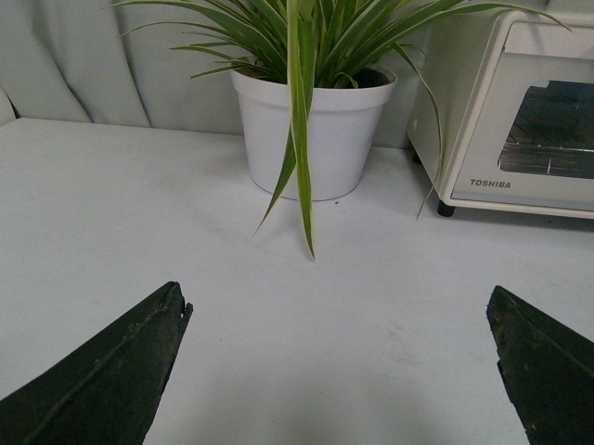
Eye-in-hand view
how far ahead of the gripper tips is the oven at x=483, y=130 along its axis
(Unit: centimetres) 24.8 centimetres
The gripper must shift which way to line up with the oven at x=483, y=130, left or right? right
